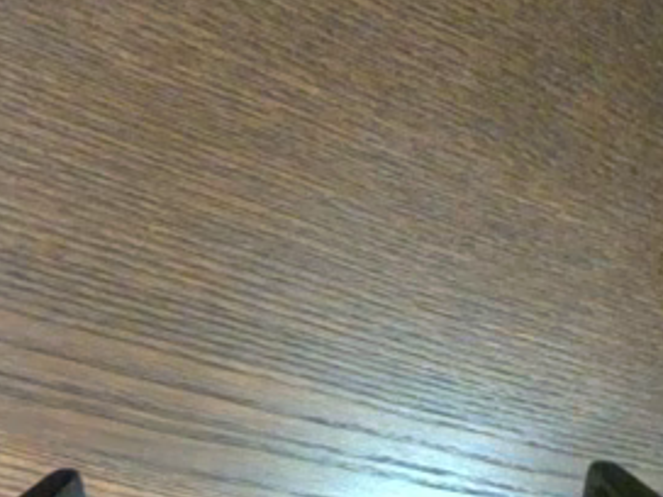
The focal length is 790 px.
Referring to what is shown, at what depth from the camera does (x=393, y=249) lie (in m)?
0.181

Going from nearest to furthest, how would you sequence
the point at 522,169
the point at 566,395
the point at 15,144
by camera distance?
the point at 15,144, the point at 522,169, the point at 566,395

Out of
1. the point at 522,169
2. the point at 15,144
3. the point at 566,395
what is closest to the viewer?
the point at 15,144

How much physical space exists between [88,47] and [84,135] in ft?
0.058

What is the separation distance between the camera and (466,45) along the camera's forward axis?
0.170m

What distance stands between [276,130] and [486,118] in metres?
0.047

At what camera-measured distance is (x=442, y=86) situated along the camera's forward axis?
0.171 metres

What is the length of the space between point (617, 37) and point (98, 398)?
0.142 meters

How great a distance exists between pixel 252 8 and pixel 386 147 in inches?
1.62

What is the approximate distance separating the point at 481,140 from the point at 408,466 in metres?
0.084

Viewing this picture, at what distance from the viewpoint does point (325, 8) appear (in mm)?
162

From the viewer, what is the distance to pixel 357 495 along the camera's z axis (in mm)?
200

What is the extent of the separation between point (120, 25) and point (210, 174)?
0.035 metres

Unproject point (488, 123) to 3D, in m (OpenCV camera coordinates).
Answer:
(0.035, -0.028, 0.176)

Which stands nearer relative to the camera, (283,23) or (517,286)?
(283,23)

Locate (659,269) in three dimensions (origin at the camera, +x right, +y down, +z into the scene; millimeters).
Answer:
(81, 5, 195)

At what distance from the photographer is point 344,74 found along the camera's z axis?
16.7cm

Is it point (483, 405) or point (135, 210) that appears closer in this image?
point (135, 210)

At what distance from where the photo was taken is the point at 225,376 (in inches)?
7.25

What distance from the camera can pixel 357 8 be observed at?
6.44 inches

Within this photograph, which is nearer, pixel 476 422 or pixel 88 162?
pixel 88 162

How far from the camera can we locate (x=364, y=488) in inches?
7.89

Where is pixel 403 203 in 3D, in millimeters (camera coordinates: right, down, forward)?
(16, -10, 178)
